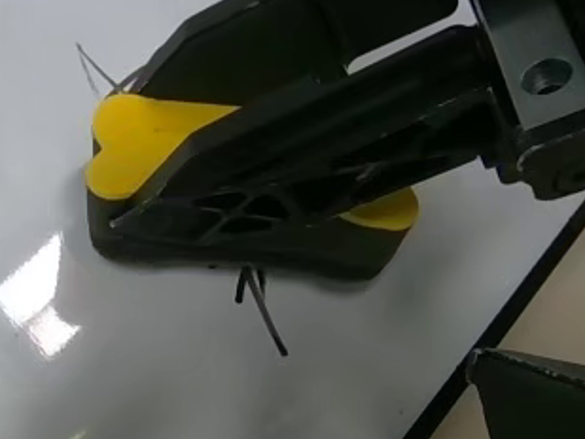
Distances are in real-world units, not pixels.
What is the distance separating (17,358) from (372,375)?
8.0cm

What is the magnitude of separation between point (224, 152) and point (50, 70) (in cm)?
6.9

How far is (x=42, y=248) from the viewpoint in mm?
160

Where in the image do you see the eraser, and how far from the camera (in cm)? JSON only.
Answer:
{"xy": [150, 144], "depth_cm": 15.7}

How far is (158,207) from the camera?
0.143 m

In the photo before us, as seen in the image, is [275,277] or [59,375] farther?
[275,277]

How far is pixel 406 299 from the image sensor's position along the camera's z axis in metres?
0.187

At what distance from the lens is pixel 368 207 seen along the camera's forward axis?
0.158 metres

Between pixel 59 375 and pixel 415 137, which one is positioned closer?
pixel 415 137

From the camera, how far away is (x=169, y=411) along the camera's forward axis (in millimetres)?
155

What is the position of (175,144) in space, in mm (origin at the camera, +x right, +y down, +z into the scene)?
(-25, -16, 158)

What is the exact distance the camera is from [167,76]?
0.161 meters

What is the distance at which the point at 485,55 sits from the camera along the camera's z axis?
0.399ft

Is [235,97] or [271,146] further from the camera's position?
[235,97]

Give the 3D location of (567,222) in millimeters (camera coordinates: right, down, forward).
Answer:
(72, 2, 214)

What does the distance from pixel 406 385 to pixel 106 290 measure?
2.87 inches

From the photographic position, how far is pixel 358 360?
176 mm
